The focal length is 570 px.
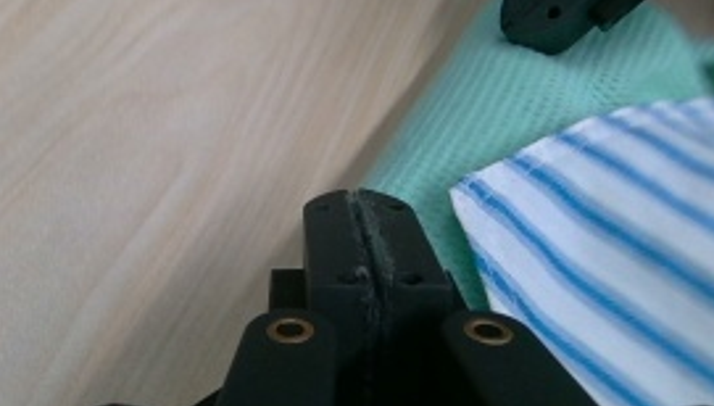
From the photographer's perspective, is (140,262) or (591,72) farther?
(591,72)

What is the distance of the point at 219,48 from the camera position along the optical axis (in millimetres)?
154

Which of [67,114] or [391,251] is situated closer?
[391,251]

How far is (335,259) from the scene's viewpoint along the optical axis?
3.28 inches

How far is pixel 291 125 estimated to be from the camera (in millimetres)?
151

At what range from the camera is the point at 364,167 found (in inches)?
6.02

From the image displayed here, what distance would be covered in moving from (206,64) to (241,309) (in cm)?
6.7

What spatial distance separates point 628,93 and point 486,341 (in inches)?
4.27

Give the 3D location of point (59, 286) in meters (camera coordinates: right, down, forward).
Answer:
(-0.066, 0.018, 0.120)

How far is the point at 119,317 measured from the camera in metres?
0.122

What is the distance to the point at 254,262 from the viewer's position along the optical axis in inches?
5.31

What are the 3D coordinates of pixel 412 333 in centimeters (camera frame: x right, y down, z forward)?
(0.7, 1.8, 7.8)

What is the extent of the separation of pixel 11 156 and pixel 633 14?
0.163 metres

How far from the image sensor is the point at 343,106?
0.518ft

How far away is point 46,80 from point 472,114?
0.349 ft

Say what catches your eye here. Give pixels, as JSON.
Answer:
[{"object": "striped cloth", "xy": [670, 257]}]

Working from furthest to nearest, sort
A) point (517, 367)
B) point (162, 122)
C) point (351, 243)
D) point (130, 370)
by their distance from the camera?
1. point (162, 122)
2. point (130, 370)
3. point (351, 243)
4. point (517, 367)

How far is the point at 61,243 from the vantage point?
124mm
